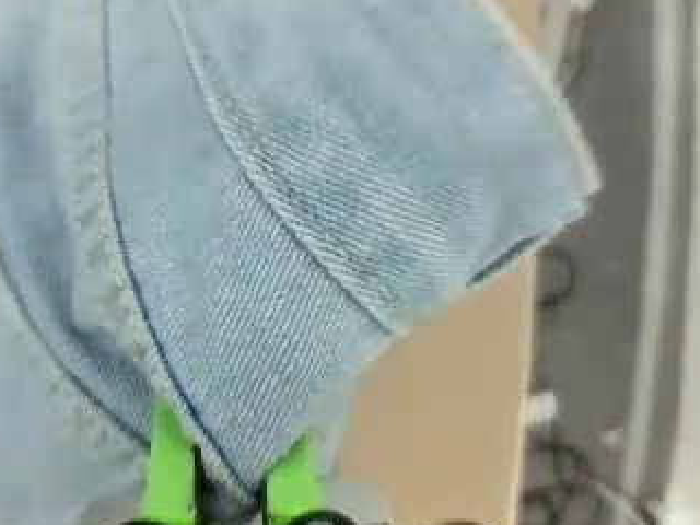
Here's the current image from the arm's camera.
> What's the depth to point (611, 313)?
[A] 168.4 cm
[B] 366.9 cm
A
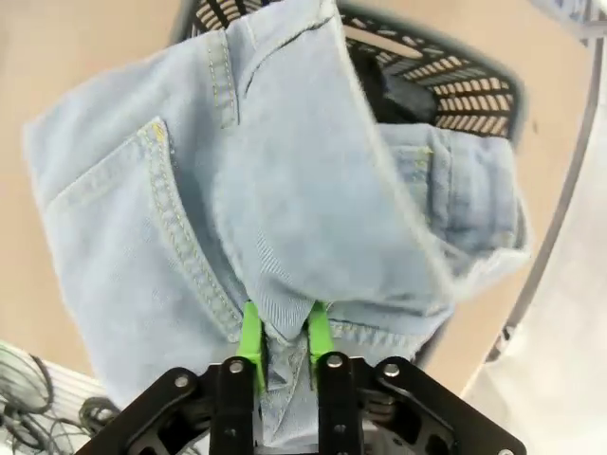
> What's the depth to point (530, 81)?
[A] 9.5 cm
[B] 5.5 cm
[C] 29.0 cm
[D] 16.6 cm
C
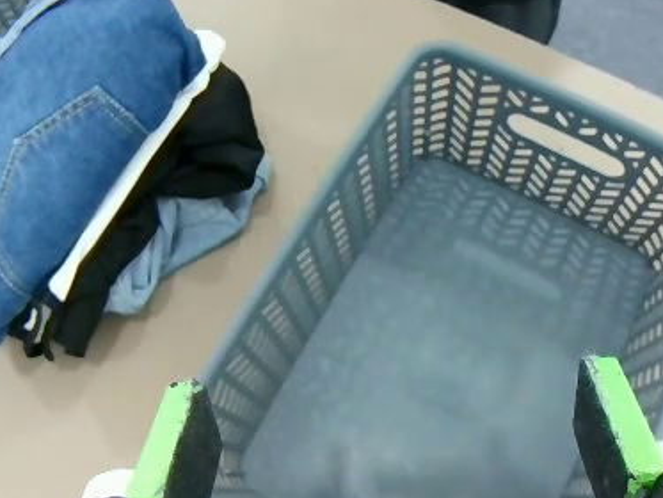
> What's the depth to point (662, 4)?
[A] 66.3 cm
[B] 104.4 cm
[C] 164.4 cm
C
